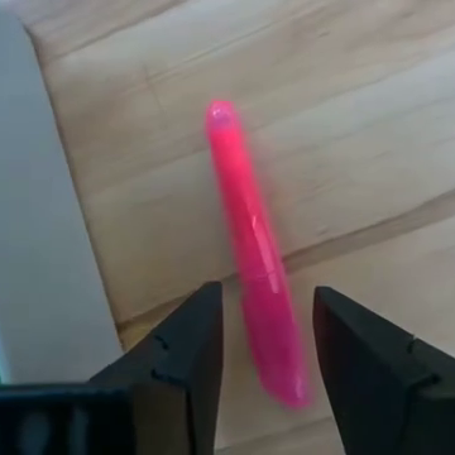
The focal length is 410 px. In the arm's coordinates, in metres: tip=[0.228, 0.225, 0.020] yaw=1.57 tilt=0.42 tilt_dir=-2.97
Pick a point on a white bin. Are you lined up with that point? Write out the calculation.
White bin: pixel (4, 190)
Going straight down, the gripper lands at: (272, 301)
Gap right in the picture ≈ -0.061 m
Gap up in the picture ≈ 0.028 m
Picture right, in the arm's axes = (cos(yaw), sin(yaw)) = (cos(1.57), sin(1.57)) = (0.001, 1.000)
Picture up, in the arm's axes = (-sin(yaw), cos(yaw)) = (-1.000, 0.001)
Move = gap right * picture right + gap up * picture up = -0.061 * (0.001, 1.000) + 0.028 * (-1.000, 0.001) = (-0.028, -0.061) m
Goal = tip + move = (0.228, 0.225) + (-0.028, -0.061) = (0.200, 0.164) m
Distance to move = sqrt((-0.028)^2 + (-0.061)^2) = 0.067 m
Lined up (within 0.02 m)? 0.067 >= 0.02, so no
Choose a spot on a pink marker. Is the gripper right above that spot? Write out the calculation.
Pink marker: pixel (254, 247)
Going straight down, the gripper lands at: (272, 301)
Gap right in the picture ≈ -0.005 m
Gap up in the picture ≈ 0.015 m
Picture right, in the arm's axes = (cos(yaw), sin(yaw)) = (cos(1.57), sin(1.57)) = (0.001, 1.000)
Picture up, in the arm's axes = (-sin(yaw), cos(yaw)) = (-1.000, 0.001)
Move = gap right * picture right + gap up * picture up = -0.005 * (0.001, 1.000) + 0.015 * (-1.000, 0.001) = (-0.015, -0.005) m
Goal = tip + move = (0.228, 0.225) + (-0.015, -0.005) = (0.213, 0.220) m
Distance to move = sqrt((-0.015)^2 + (-0.005)^2) = 0.016 m
Lined up (within 0.02 m)? 0.016 < 0.02, so yes
